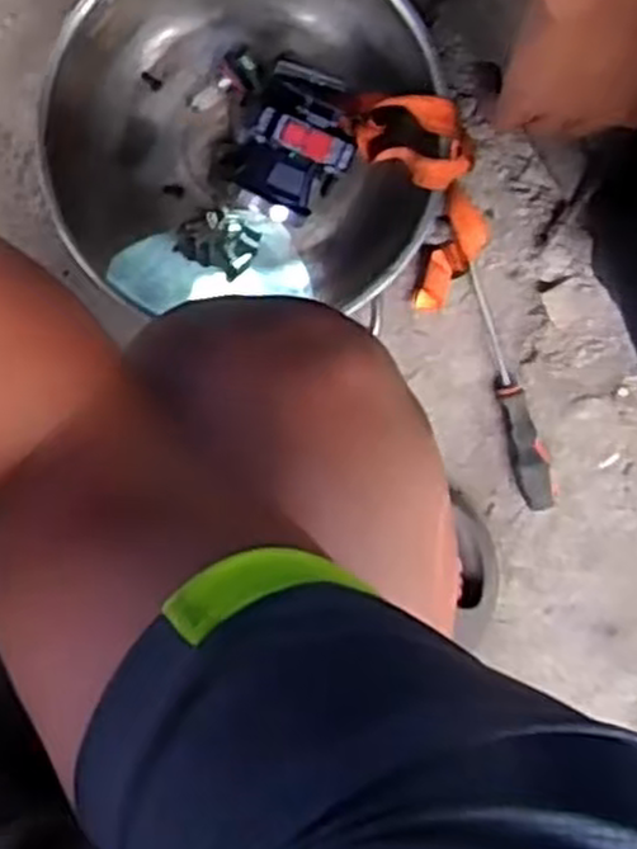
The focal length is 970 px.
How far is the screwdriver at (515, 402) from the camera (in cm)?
70.1
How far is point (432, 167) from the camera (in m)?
0.625
